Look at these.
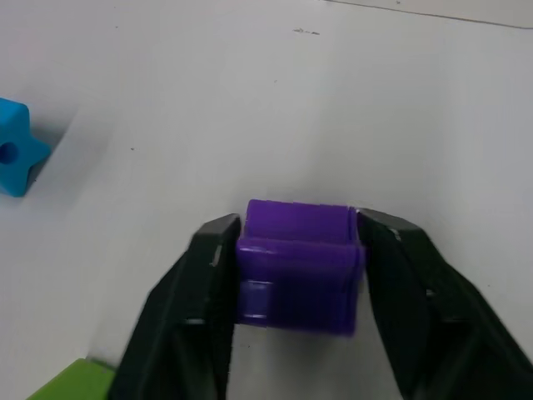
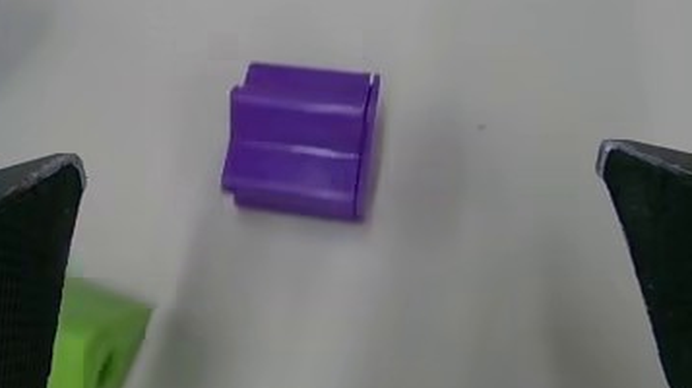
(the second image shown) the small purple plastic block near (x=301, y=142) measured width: 3.1 cm
